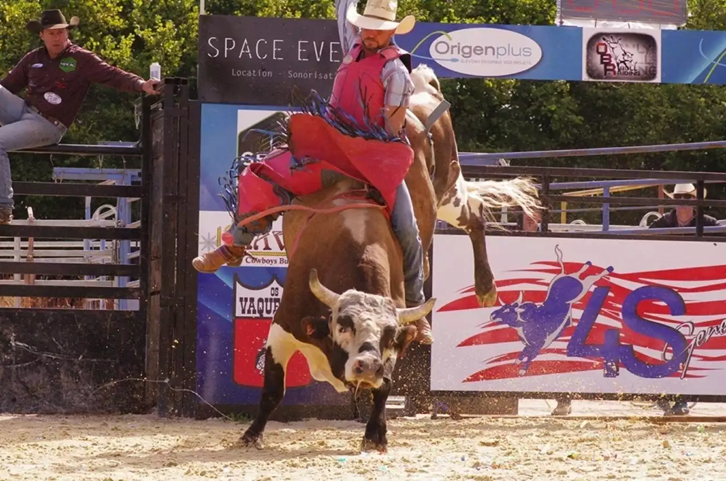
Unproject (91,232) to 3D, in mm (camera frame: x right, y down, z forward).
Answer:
(-1839, -58, 16234)

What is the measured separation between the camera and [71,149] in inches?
633

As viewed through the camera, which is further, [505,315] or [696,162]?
[696,162]

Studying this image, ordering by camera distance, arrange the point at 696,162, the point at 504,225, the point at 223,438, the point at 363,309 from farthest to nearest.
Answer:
1. the point at 696,162
2. the point at 504,225
3. the point at 223,438
4. the point at 363,309

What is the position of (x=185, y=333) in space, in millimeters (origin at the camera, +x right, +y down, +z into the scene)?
(-1181, 620, 16000)

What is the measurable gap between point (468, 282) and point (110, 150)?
8.69ft

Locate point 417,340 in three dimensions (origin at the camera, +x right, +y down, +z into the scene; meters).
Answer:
(0.36, 0.66, 15.77)

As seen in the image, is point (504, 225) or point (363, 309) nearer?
point (363, 309)

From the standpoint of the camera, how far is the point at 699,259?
17.5 meters

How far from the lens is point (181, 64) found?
47.2m

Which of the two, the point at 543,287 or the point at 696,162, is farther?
the point at 696,162

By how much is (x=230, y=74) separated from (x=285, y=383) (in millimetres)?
2136

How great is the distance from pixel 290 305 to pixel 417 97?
13.2 ft

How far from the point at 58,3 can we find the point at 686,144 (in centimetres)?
2964

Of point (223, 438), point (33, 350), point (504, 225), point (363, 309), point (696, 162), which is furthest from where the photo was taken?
point (696, 162)

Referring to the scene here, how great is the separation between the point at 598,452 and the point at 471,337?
4.69 metres

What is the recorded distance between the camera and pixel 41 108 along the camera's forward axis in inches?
637

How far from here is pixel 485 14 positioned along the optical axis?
53.4m

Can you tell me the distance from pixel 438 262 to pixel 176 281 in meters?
1.92

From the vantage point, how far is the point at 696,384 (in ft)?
57.1

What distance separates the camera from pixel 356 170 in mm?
13375

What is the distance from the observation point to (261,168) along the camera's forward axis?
13.6 meters

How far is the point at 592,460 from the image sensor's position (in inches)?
451
